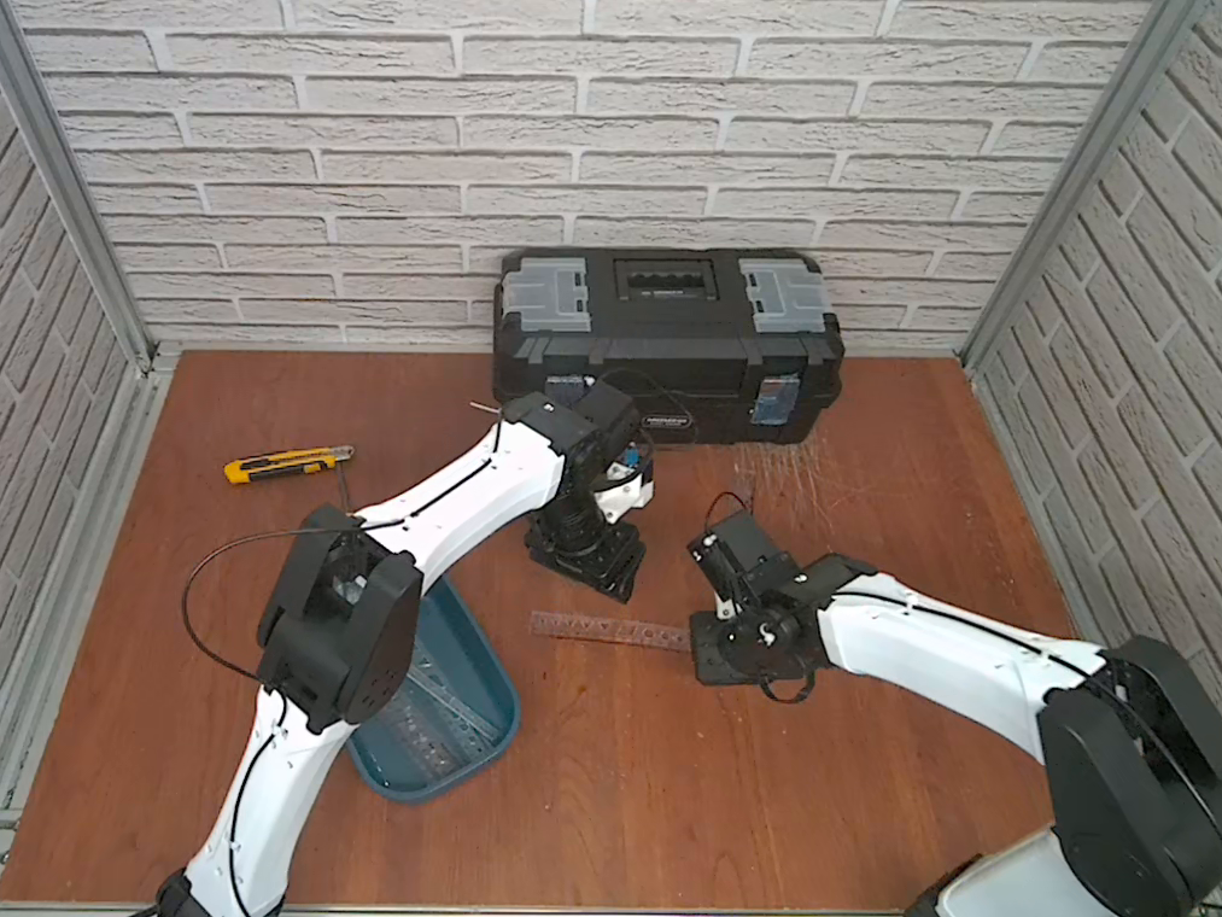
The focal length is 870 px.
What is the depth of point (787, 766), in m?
0.874
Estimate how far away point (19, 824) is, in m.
0.846
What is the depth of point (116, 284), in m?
1.152
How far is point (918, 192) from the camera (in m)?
1.069
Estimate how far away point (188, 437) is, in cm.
114.0
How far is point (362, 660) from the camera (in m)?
0.562
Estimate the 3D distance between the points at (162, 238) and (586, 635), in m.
0.734
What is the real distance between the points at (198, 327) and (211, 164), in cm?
27.9
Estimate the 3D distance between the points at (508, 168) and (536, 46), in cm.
15.4
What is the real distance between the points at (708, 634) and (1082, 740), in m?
0.393
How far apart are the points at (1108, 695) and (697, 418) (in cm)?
61.4
